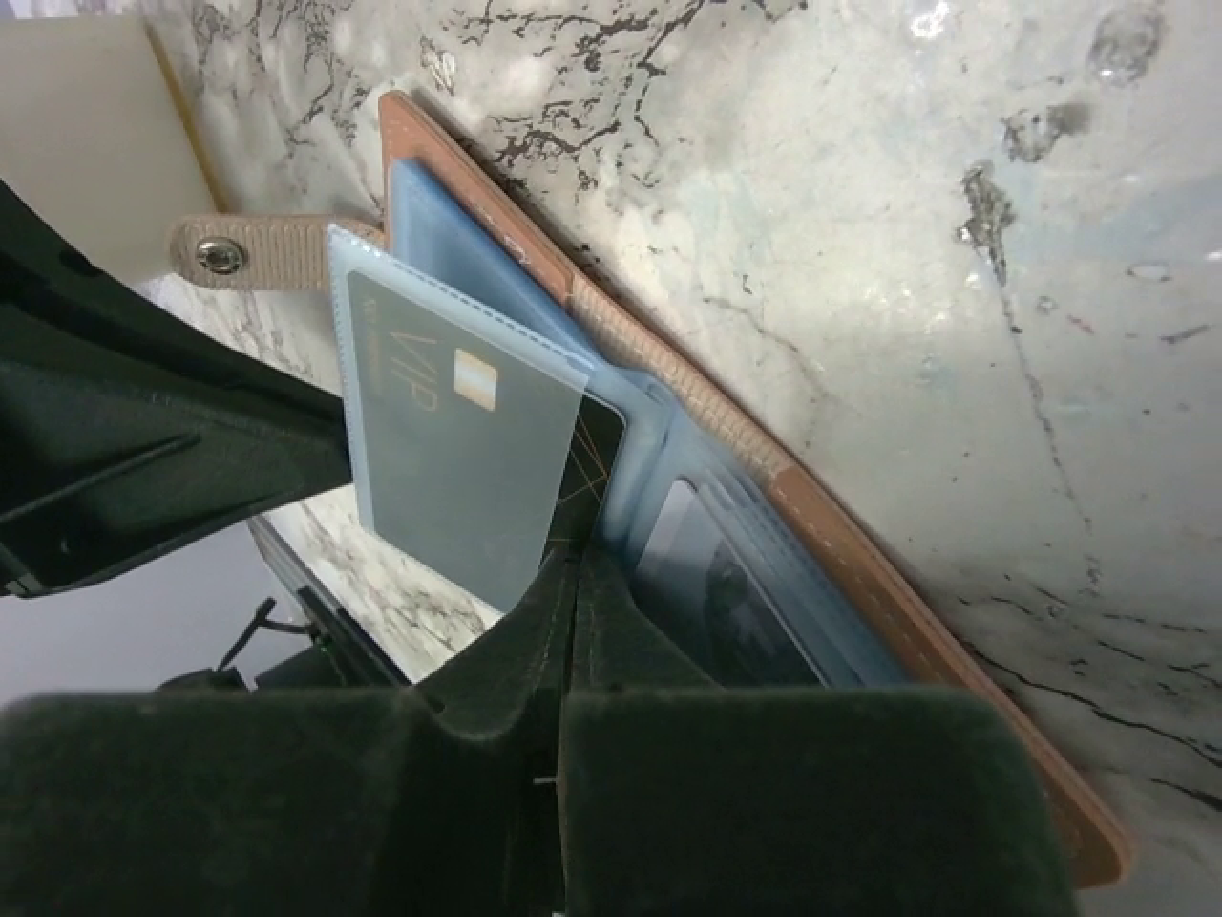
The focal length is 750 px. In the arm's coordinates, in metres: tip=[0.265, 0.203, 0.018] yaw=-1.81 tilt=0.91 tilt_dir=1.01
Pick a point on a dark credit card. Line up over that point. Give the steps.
Dark credit card: pixel (608, 449)
Where the gripper would land: (615, 546)
Offset right in the picture ~ 0.012 m
Offset up in the picture ~ 0.033 m
Picture right, in the arm's axes = (cos(yaw), sin(yaw)) = (cos(-1.81), sin(-1.81)) = (-0.237, -0.972)
Picture up, in the arm's axes = (-sin(yaw), cos(yaw)) = (0.972, -0.237)
Move = offset right * picture right + offset up * picture up = 0.012 * (-0.237, -0.972) + 0.033 * (0.972, -0.237) = (0.029, -0.019) m
Goal = tip + move = (0.265, 0.203) + (0.029, -0.019) = (0.294, 0.184) m
Distance to move = sqrt(0.029**2 + (-0.019)**2) = 0.035 m
Lined up already (within 0.02 m)? 0.035 >= 0.02, so no
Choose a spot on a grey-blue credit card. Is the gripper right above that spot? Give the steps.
Grey-blue credit card: pixel (459, 440)
Where the gripper would land: (615, 546)
Offset right in the picture ~ -0.022 m
Offset up in the picture ~ 0.023 m
Picture right, in the arm's axes = (cos(yaw), sin(yaw)) = (cos(-1.81), sin(-1.81)) = (-0.237, -0.972)
Picture up, in the arm's axes = (-sin(yaw), cos(yaw)) = (0.972, -0.237)
Move = offset right * picture right + offset up * picture up = -0.022 * (-0.237, -0.972) + 0.023 * (0.972, -0.237) = (0.028, 0.016) m
Goal = tip + move = (0.265, 0.203) + (0.028, 0.016) = (0.293, 0.219) m
Distance to move = sqrt(0.028**2 + 0.016**2) = 0.032 m
Lined up (within 0.02 m)? 0.032 >= 0.02, so no
